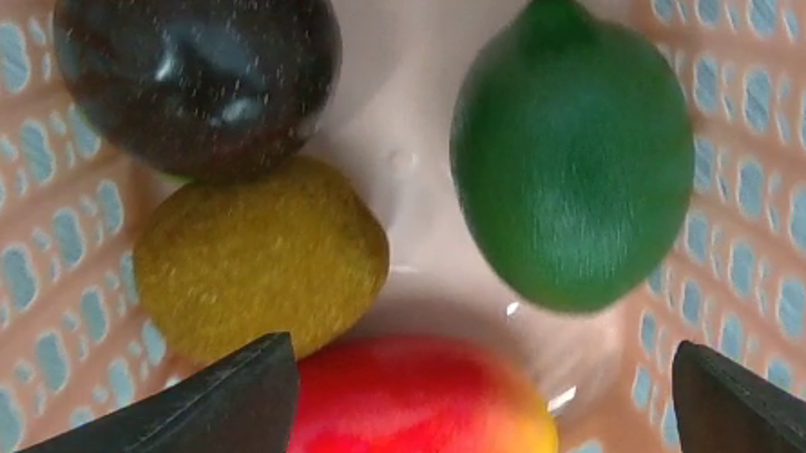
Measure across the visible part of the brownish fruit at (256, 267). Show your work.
Actual span ≈ 6.9 cm
Opposite edges: (138, 298), (384, 235)
Apparent span = √((384 - 138)² + (298 - 235)²) = 254 px
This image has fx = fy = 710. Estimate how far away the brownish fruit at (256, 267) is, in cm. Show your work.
Distance from the camera = focal length · actual span / apparent span = 710 · 6.9 / 254 = 19.3 cm
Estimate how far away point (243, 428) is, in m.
0.12
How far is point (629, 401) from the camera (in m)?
0.26
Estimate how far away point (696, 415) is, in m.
0.13
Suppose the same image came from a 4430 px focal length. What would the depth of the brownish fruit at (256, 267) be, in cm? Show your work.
Distance from the camera = focal length · actual span / apparent span = 4430 · 6.9 / 254 = 120.3 cm
